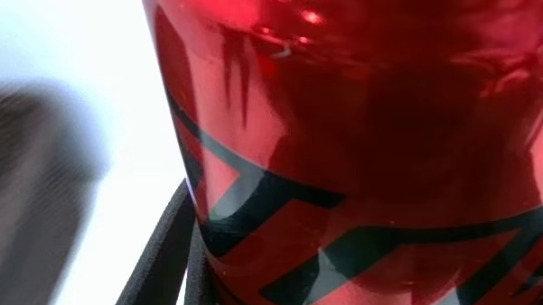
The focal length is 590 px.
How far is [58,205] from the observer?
0.45m

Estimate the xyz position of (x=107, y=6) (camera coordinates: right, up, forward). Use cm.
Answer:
(-9.7, 8.7, 36.8)

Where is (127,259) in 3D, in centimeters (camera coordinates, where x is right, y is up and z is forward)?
(-11.1, -8.4, 46.1)

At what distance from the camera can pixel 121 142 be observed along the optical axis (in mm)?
473

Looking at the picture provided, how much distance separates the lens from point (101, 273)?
0.46 meters

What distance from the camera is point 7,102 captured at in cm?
45.1

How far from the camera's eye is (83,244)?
0.48 metres

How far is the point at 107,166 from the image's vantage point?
506mm

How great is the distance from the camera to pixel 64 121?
466 millimetres

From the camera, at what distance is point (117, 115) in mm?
447

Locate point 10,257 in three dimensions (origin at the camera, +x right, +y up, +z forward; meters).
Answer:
(-0.170, -0.070, 0.390)

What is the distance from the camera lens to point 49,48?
0.41 m
